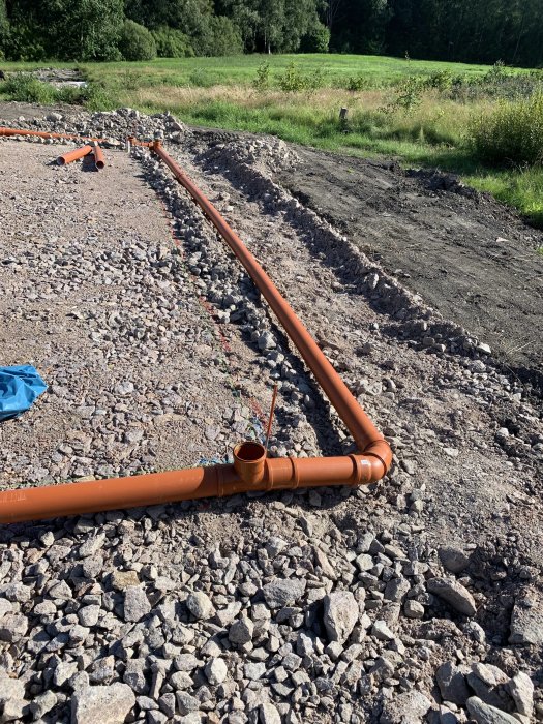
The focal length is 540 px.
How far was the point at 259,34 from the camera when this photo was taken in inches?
2122

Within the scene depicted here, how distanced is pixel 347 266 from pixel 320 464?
4393 millimetres

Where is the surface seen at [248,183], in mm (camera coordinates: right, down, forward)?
(-444, -3480, 10469)

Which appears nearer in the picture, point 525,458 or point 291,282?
point 525,458

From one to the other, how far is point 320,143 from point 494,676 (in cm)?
1356

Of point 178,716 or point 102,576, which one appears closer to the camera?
point 178,716

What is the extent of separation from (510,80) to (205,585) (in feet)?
98.2

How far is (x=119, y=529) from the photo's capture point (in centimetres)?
331

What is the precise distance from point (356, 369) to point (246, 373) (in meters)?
1.10

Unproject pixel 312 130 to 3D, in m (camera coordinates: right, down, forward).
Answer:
(1.18, -6.60, 15.33)

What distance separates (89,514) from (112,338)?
2.22m

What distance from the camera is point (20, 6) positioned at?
36531 millimetres

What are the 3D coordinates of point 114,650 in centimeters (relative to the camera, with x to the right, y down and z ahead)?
(-79, 145, 270)

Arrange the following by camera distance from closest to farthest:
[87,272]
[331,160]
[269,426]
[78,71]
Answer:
[269,426]
[87,272]
[331,160]
[78,71]

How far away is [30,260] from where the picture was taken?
664 cm

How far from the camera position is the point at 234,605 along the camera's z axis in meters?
2.97

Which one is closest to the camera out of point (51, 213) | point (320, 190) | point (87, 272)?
point (87, 272)

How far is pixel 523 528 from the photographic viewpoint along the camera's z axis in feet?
11.7

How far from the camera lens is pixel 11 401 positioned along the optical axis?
13.2ft

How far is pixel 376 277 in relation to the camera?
6754mm

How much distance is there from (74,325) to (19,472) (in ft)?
6.75

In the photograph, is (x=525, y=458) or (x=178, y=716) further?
(x=525, y=458)

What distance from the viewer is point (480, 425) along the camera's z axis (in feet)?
15.0
